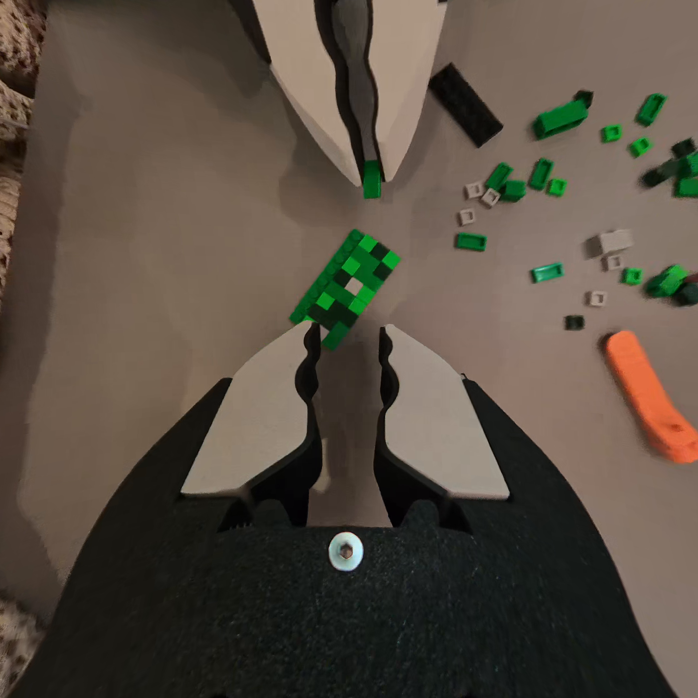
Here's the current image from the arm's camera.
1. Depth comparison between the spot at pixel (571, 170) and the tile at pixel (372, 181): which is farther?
the spot at pixel (571, 170)
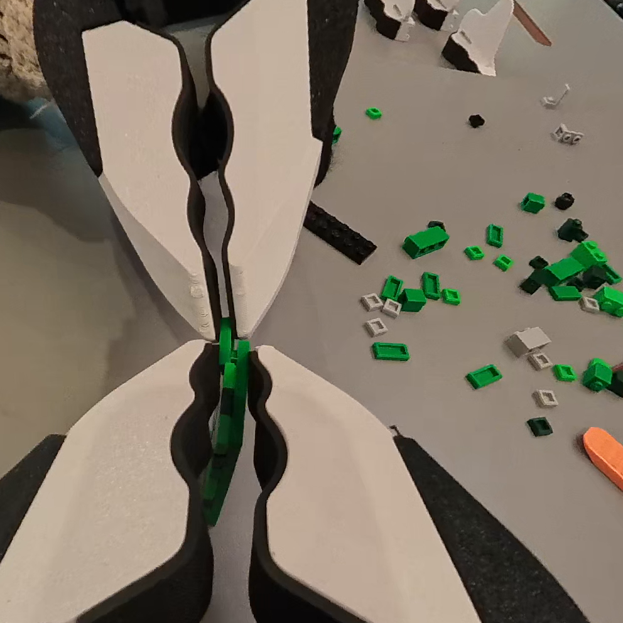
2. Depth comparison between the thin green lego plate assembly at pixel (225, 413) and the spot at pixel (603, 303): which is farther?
the spot at pixel (603, 303)
